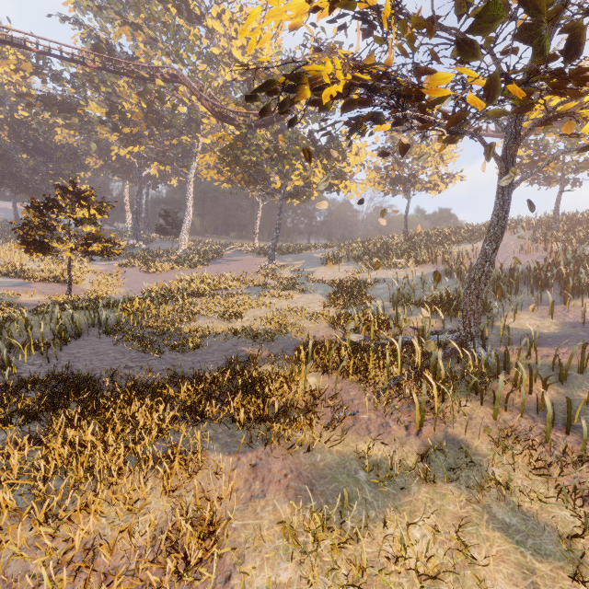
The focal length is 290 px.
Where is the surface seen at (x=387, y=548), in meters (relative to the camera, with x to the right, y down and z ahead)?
(1.29, 3.51, 4.08)

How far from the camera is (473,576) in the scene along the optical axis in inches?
146

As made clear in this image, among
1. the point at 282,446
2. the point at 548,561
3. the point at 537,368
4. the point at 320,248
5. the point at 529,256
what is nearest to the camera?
the point at 548,561

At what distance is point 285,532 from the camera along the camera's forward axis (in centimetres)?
434

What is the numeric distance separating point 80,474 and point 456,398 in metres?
7.87

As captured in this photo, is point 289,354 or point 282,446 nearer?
point 282,446

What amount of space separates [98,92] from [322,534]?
4692cm

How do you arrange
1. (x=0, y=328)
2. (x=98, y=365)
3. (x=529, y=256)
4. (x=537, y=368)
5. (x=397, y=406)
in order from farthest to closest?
(x=529, y=256) → (x=0, y=328) → (x=98, y=365) → (x=537, y=368) → (x=397, y=406)

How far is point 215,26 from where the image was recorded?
117ft

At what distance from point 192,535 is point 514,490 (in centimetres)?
507

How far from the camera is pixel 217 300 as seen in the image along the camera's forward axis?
59.8 feet

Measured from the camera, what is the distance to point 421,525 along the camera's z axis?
4.34 m

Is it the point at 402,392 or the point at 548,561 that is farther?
the point at 402,392

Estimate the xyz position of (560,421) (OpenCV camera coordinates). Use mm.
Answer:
(5536, 2658, 6141)

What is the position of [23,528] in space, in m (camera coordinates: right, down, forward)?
(-4.22, 3.65, 4.59)

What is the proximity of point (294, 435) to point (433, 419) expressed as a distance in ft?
10.1

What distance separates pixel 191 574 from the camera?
12.6ft

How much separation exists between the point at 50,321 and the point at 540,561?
1684 cm

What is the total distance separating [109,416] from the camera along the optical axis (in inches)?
281

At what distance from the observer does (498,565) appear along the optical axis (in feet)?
12.5

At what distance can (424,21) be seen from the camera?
3.51m

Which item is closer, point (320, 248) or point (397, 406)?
point (397, 406)

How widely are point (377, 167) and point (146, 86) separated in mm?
31916
